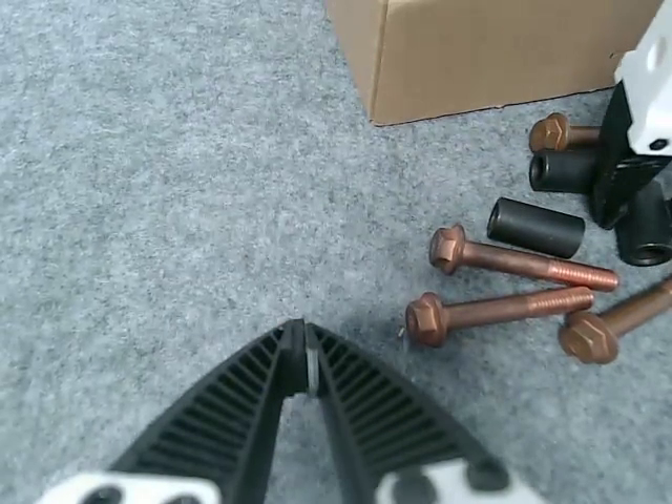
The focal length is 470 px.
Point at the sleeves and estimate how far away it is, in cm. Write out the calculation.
Location: (536, 226)
Edges: (530, 250), (541, 207)
Size in pixels = sqrt((541 - 530)**2 + (250 - 207)**2) = 44 px
True size ~ 1.8 cm
Distance = focal length * true size / size in pixels = 470 * 1.8 / 44 = 19.2 cm
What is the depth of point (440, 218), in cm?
20.9
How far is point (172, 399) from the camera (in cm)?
17.0
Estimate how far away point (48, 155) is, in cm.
21.8
